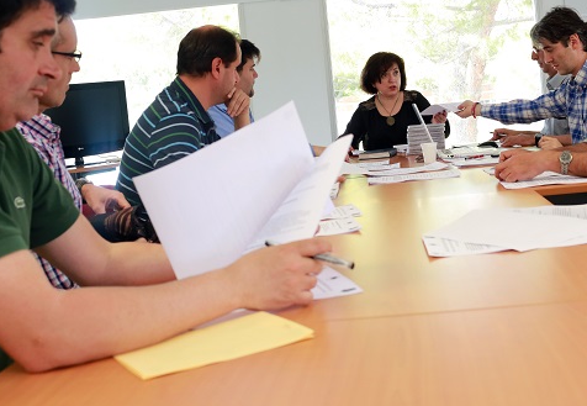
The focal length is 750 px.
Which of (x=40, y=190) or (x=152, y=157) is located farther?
(x=152, y=157)

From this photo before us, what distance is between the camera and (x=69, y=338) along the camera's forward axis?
3.61 ft

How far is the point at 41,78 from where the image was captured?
3.97 feet

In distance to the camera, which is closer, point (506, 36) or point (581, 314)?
point (581, 314)

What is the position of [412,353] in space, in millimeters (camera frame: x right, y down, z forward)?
(167, 211, 1048)

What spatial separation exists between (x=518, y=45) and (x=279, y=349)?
6.43m

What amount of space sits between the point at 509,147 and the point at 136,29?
443 cm

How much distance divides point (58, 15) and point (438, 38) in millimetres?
6158

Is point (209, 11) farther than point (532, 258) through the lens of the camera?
Yes

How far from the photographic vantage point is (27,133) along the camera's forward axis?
8.35 ft

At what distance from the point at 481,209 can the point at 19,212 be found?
50.6 inches

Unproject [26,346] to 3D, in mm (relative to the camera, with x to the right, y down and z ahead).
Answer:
(-373, 200, 1087)

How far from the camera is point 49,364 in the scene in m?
1.12

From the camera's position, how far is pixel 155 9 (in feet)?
23.7

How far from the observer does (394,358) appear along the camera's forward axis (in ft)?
3.40

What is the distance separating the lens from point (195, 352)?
112 cm

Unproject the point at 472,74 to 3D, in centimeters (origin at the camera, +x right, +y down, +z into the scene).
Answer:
(172, -123, 701)

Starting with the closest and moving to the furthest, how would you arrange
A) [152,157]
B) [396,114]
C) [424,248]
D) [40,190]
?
[40,190] < [424,248] < [152,157] < [396,114]

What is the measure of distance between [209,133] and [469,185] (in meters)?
1.16

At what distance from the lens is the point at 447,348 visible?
1054mm

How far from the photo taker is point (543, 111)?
462 centimetres

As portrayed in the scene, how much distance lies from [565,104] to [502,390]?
3955 millimetres

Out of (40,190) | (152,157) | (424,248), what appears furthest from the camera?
(152,157)
